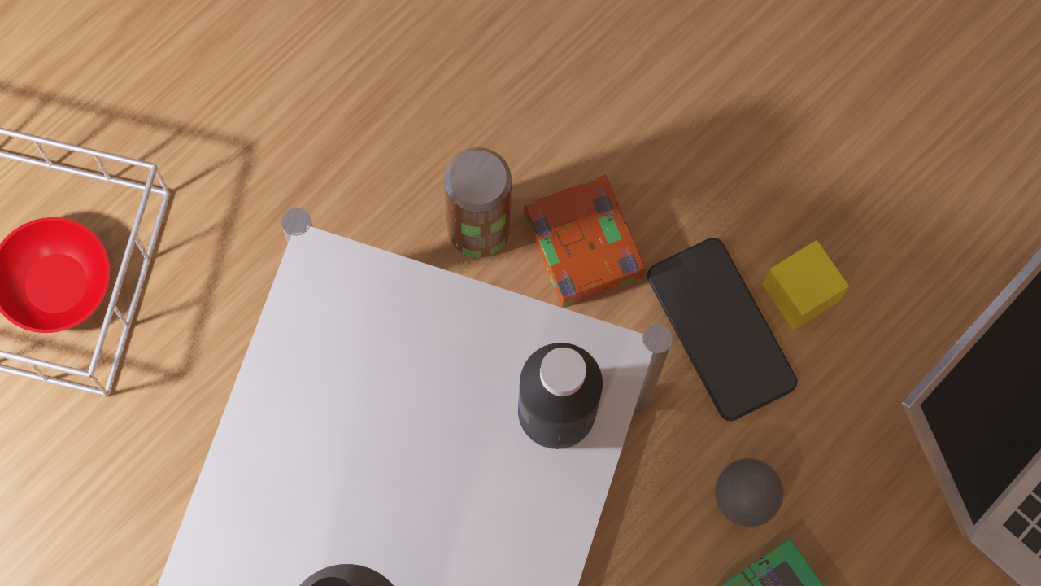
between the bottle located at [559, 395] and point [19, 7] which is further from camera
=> point [19, 7]
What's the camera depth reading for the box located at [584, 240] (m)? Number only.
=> 1.63
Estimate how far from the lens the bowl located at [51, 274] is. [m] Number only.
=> 1.64
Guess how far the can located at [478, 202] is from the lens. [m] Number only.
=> 1.53
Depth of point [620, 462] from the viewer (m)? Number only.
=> 1.61
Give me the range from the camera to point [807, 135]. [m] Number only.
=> 1.69
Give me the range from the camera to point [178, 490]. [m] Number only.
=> 1.60
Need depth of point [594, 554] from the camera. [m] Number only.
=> 1.59
